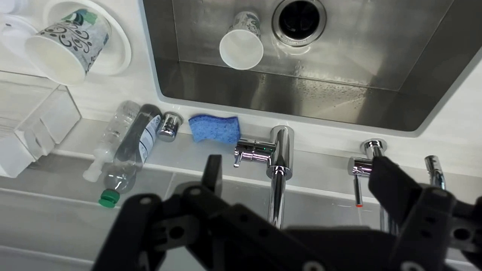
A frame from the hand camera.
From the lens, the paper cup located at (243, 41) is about 55 centimeters away.
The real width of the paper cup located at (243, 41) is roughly 8 centimeters.
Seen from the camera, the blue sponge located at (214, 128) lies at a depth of 62 centimeters.
